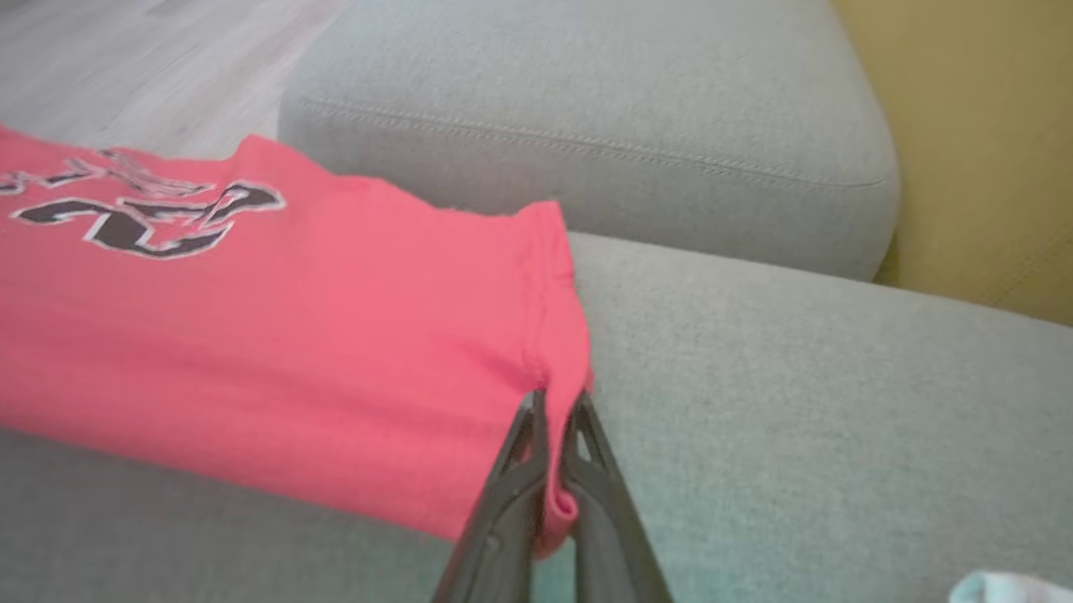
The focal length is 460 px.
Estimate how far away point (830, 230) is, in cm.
36.7
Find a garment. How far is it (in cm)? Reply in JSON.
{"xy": [253, 325], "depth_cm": 15.4}
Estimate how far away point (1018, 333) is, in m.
0.239
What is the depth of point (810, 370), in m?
0.195
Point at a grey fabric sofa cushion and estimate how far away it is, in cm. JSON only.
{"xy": [667, 108], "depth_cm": 35.7}
